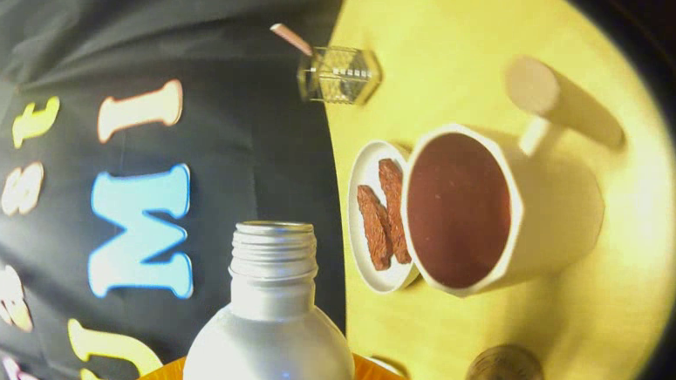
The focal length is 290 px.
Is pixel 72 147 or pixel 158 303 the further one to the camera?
pixel 72 147

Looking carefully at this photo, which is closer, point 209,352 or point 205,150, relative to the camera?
point 209,352

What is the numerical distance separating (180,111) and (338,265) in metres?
0.571

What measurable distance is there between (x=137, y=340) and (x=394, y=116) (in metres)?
0.688

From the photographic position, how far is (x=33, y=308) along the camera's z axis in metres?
0.348

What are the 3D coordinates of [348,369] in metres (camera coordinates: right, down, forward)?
(0.008, 0.072, 0.083)

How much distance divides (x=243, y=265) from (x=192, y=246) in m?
0.521

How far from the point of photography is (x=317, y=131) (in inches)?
26.63

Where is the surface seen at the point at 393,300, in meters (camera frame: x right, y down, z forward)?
(0.082, 0.165, 0.358)

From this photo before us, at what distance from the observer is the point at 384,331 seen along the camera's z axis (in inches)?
14.47

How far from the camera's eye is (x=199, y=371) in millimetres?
66

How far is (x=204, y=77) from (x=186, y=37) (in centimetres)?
18.9

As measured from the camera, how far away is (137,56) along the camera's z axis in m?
0.626

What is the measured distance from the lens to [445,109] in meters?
0.288

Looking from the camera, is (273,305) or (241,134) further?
(241,134)

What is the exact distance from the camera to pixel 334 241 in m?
0.591

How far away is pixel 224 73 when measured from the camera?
68.9 centimetres
